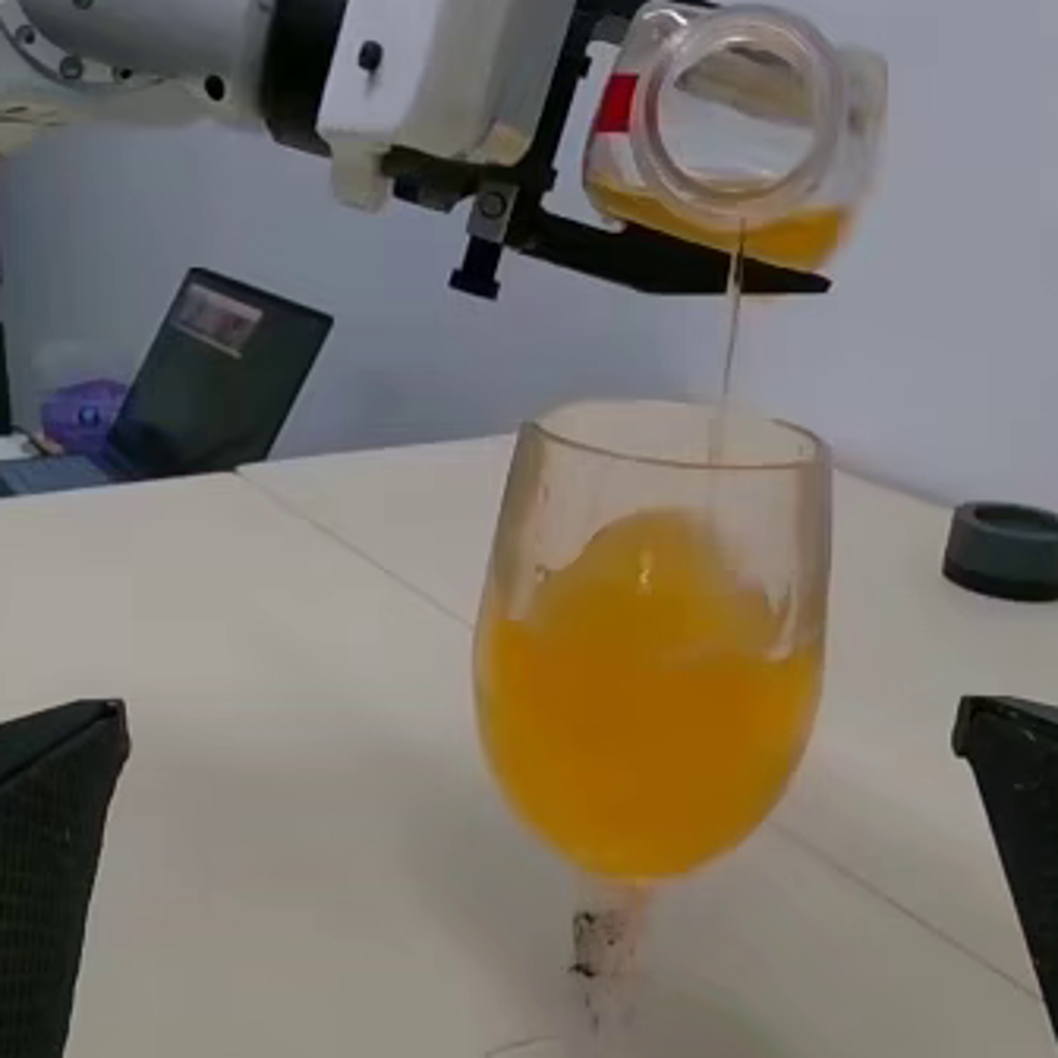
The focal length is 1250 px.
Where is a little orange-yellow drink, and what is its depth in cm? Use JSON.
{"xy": [647, 713], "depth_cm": 21.9}
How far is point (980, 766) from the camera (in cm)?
9.9
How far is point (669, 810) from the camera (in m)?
0.23
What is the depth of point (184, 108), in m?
0.29
